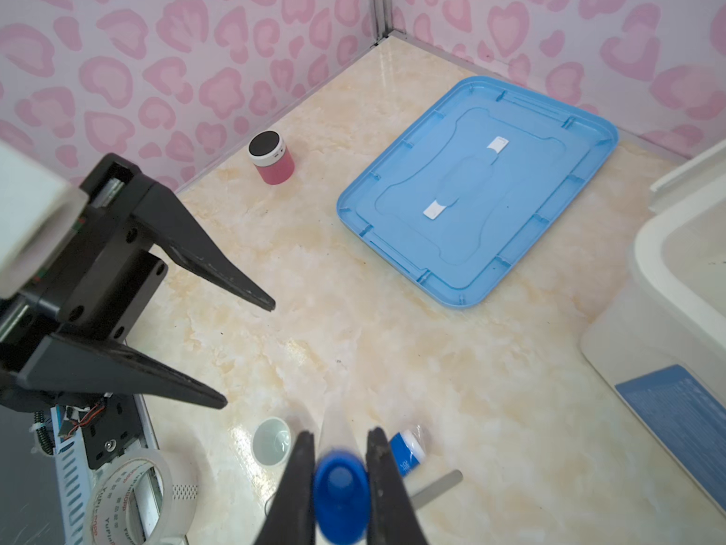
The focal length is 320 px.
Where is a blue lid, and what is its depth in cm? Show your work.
Location: (463, 192)
Endpoints: (418, 119), (542, 233)
Apparent size = sqrt((542 - 418)**2 + (233 - 119)**2) = 168 px
True size ~ 25.3 cm
Distance = focal length * true size / apparent size = 320 * 25.3 / 168 = 48.2 cm
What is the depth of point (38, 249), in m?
0.090
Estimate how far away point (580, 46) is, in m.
0.434
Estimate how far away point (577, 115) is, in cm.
44.4
